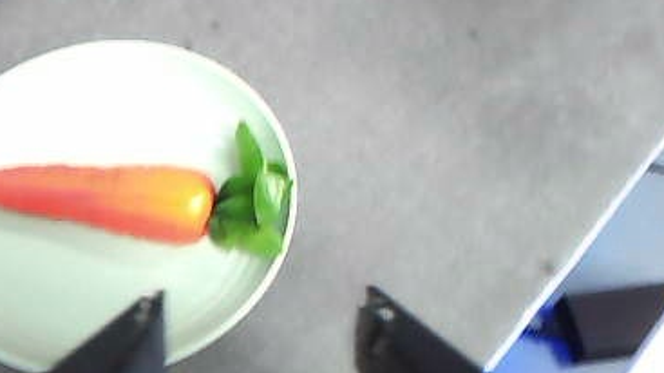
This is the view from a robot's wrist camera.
fingertips to the carrot seen at [163, 203] (centimetres): 29.5
the plate seen at [26, 285] offset from the fingertips along pointing direction (centimetres): 25.7
sideways offset of the plate seen at [26, 285] from fingertips (centimetres; use signs: + is right): -12.2
